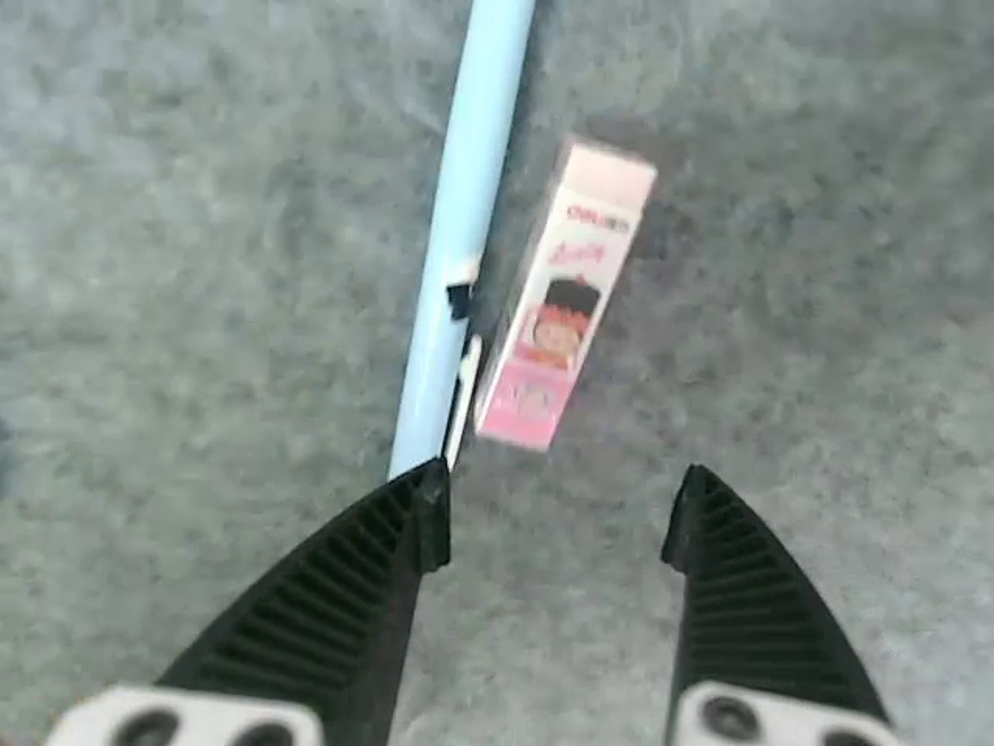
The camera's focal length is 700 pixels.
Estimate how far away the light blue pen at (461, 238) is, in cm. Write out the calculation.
Real span ≈ 1.1 cm
Edges: (429, 232), (485, 243)
Span in the image = √((485 - 429)² + (243 - 232)²) = 57 px
Depth = focal length × real span / span in the image = 700 × 1.1 / 57 = 13.5 cm
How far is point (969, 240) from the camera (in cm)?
14.2
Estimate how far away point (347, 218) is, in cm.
14.2
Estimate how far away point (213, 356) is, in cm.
15.5
